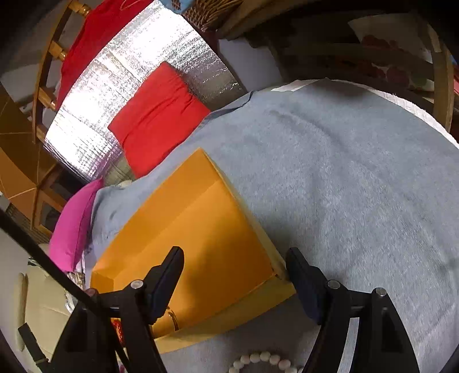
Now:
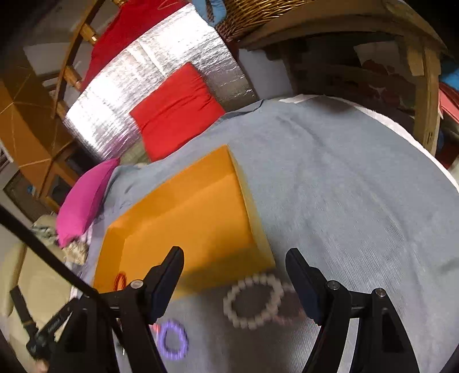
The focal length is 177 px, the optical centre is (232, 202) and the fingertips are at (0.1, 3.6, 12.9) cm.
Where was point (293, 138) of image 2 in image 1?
[296, 136]
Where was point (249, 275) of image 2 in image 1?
[254, 355]
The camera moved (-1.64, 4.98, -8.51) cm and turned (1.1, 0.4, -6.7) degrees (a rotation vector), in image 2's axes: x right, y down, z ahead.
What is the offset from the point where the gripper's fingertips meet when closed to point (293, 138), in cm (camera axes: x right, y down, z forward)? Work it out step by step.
Same point in image 1: (296, 136)
Lens distortion: too large to triangulate
Depth by eye ≈ 30.0 cm
Right of the camera ≈ 11.4 cm
Down from the camera ≈ -11.9 cm
Offset = (right, down, depth) − fingertips = (11.4, -11.9, 30.0) − (0.1, 3.6, 12.9) = (11.3, -15.5, 17.1) cm
If I closed now, would that point be between the fingertips? no
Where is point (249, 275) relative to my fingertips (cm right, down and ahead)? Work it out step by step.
Same point in image 1: (254, 355)
Lens distortion: too large to triangulate
Depth by eye ≈ 18.9 cm
Right of the camera ≈ 1.9 cm
Down from the camera ≈ 8.3 cm
Offset = (right, down, depth) − fingertips = (1.9, 8.3, 18.9) − (0.1, 3.6, 12.9) = (1.8, 4.7, 6.0) cm
If I closed now, would that point be between the fingertips? no
